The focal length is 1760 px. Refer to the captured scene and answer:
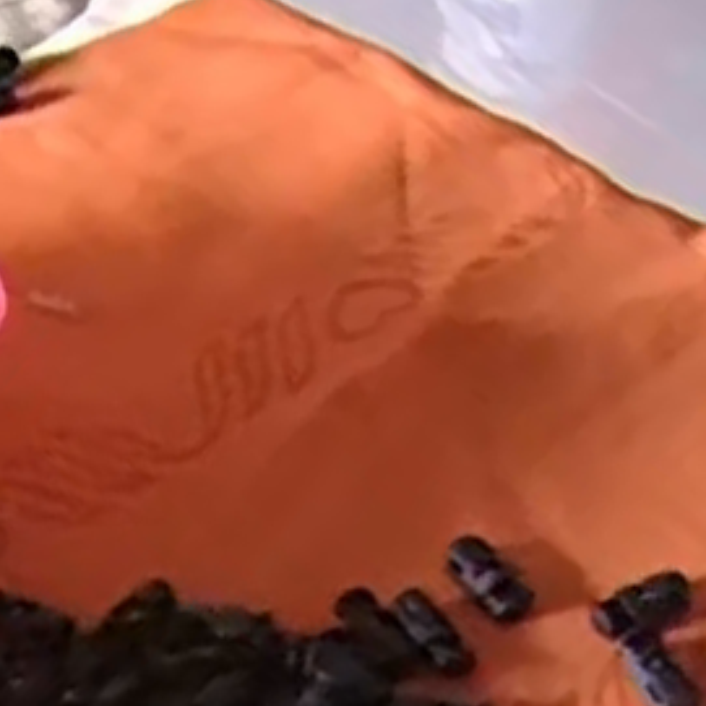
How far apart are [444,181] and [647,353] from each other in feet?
0.368

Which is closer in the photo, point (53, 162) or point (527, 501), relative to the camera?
point (527, 501)

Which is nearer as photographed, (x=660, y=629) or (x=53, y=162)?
(x=660, y=629)

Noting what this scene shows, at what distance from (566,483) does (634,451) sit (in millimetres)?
27

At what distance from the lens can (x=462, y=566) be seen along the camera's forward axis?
0.495m

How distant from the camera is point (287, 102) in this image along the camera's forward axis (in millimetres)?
674

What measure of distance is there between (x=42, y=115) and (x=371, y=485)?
244mm

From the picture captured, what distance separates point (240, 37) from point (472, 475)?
264 mm

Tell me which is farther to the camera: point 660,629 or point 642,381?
point 642,381

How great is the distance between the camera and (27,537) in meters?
0.515

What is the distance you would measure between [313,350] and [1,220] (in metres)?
0.140

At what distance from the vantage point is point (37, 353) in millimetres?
576

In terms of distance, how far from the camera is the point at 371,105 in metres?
0.663

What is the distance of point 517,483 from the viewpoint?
20.28 inches

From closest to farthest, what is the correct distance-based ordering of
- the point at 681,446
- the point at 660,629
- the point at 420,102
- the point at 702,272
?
the point at 660,629
the point at 681,446
the point at 702,272
the point at 420,102

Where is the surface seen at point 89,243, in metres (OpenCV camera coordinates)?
(-0.093, -0.039, 0.630)

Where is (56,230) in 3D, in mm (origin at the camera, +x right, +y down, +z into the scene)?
(-106, -44, 637)

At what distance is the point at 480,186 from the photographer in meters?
0.630

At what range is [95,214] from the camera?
0.640 metres

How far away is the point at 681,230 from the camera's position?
607mm

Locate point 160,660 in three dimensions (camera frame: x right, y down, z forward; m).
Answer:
(-0.050, 0.080, 0.465)

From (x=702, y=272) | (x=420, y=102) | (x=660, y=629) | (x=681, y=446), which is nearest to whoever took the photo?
(x=660, y=629)

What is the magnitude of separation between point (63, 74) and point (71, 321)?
145mm
